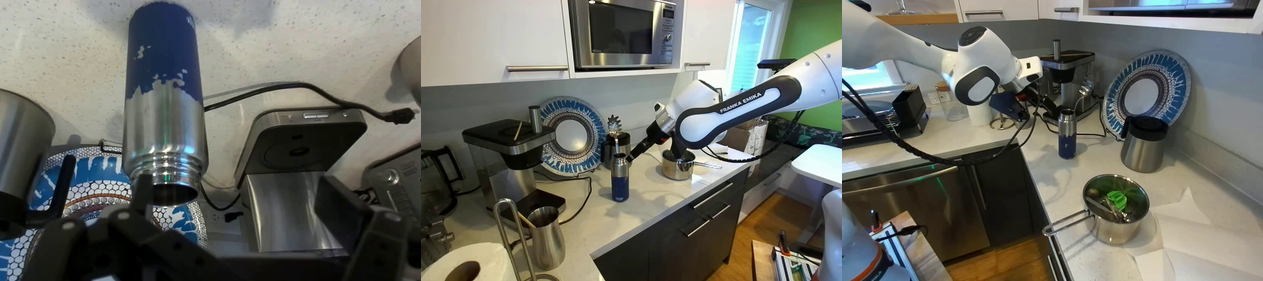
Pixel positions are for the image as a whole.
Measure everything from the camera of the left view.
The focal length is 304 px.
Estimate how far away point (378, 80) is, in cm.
43.5
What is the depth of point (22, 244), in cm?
51.5
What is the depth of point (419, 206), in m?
0.569
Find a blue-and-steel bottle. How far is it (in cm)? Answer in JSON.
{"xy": [166, 104], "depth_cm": 24.0}
